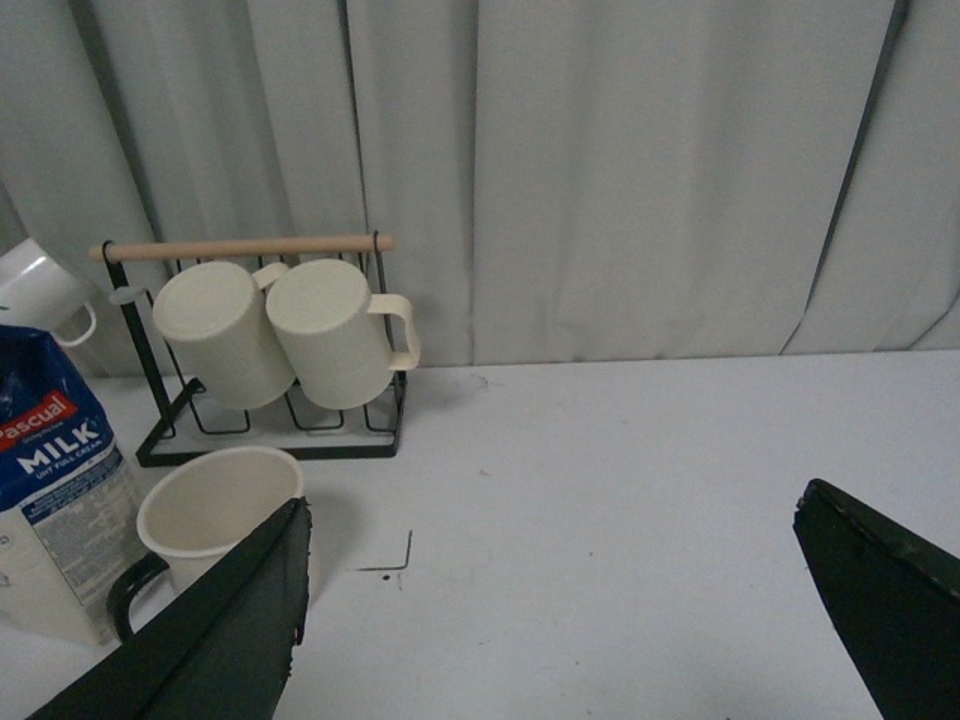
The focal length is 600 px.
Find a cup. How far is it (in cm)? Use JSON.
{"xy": [212, 512], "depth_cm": 40.0}
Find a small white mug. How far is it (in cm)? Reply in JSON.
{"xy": [38, 293], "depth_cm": 48.4}
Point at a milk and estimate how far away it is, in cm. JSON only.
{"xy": [53, 480], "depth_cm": 32.2}
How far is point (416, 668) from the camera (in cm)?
35.5
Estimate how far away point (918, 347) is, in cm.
65.5
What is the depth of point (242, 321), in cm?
42.5
